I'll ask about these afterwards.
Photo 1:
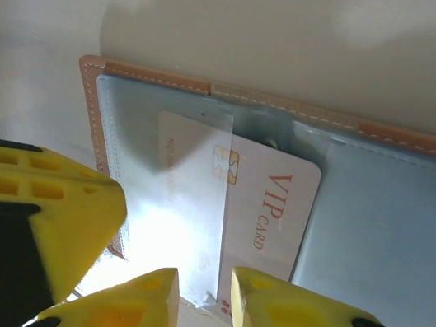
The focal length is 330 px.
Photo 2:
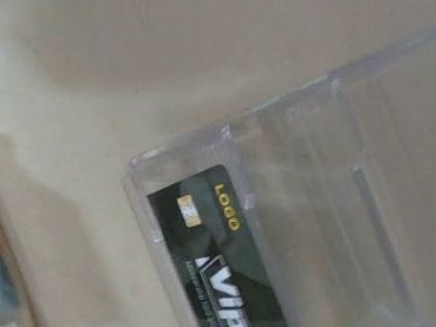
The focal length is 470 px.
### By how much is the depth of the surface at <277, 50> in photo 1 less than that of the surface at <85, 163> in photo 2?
10.8 cm

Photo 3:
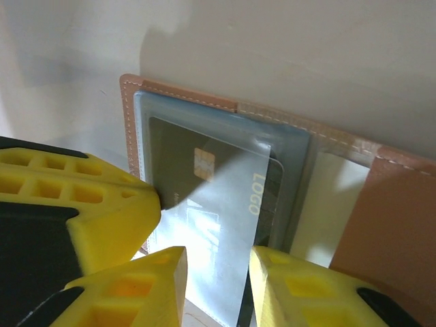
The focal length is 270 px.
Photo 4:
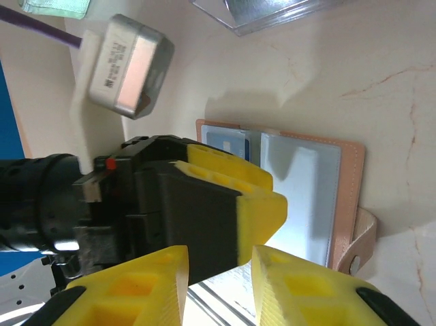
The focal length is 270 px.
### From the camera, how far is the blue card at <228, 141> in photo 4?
22.8 cm

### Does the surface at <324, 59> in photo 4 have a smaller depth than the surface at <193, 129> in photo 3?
no

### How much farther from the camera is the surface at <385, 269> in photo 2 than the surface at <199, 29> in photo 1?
8.5 cm

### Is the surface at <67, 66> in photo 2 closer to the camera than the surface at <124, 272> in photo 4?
no

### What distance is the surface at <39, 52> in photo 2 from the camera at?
19.4 cm

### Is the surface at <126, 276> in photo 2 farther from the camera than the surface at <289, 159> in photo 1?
yes

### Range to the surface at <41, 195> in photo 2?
19.5 cm

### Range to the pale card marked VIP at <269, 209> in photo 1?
9.9 cm

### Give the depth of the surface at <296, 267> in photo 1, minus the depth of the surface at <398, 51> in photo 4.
-2.8 cm

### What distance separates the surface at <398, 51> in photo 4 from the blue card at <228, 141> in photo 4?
13.1 cm

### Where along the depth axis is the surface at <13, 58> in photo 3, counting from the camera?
19.6 cm

